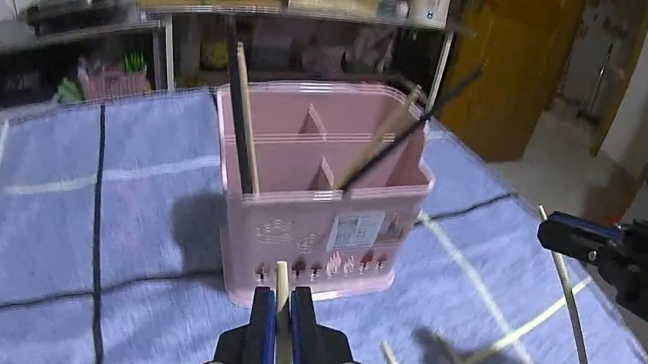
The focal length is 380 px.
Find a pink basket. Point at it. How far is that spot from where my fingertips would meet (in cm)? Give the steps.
Where the fingertips would meet: pixel (284, 298), depth ≈ 13.1 cm
Pink basket: pixel (338, 246), depth ≈ 26.9 cm
Ahead = object depth − fingertip depth = 26.9 − 13.1 = 13.8 cm
Right of the fingertips ≈ 3.9 cm
Down from the fingertips ≈ -0.2 cm
Total distance = √(ahead² + right² + down²) = √(13.8² + 3.9² + (-0.2)²) = 14.3 cm
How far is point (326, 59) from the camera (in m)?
1.50
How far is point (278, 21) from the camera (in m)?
1.37
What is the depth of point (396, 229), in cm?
27.0
